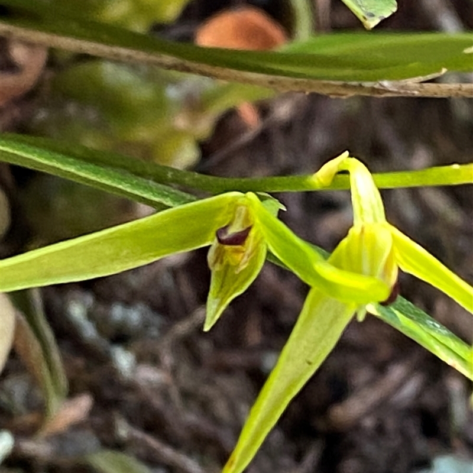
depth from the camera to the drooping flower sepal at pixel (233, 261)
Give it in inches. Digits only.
4
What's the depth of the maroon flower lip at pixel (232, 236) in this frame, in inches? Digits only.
4
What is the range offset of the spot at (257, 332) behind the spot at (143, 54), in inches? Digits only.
3
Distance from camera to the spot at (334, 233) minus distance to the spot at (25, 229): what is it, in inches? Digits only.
2
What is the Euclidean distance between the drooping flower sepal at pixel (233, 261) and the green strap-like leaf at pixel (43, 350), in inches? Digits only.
2
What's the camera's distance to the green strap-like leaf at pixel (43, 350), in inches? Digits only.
5
